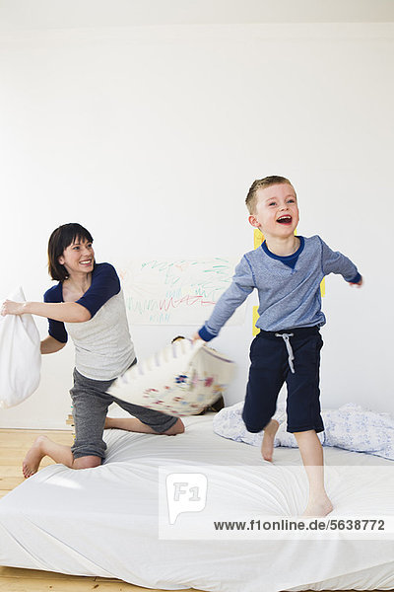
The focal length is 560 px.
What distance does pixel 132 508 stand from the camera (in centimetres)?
158

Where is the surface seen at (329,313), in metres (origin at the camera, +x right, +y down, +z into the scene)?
(0.77, 0.10, 3.25)

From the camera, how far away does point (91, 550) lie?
5.08 feet

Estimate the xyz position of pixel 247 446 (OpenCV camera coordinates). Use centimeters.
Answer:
(20, 60, 224)

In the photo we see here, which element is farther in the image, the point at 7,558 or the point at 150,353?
the point at 150,353

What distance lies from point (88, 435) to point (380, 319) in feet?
6.37

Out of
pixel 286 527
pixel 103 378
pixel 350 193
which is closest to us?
pixel 286 527

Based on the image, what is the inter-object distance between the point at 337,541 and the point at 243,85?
2627 mm

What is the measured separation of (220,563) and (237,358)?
1877mm

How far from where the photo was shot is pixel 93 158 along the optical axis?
3361 mm

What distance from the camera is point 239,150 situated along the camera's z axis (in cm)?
329

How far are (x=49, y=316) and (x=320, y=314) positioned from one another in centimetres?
92

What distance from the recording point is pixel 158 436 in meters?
2.31

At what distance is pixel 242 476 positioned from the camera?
180cm

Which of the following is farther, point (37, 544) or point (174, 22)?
point (174, 22)

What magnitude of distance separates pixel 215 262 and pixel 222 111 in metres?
0.89

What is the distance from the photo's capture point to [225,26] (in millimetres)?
3273

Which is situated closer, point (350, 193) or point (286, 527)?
point (286, 527)

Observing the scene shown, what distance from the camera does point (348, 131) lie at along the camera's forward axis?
3246 mm

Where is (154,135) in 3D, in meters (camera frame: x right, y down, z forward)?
(-0.26, -0.96, 3.33)

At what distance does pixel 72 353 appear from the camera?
339 centimetres

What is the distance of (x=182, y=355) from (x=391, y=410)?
2.03m

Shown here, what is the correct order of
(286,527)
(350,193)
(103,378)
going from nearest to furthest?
(286,527), (103,378), (350,193)
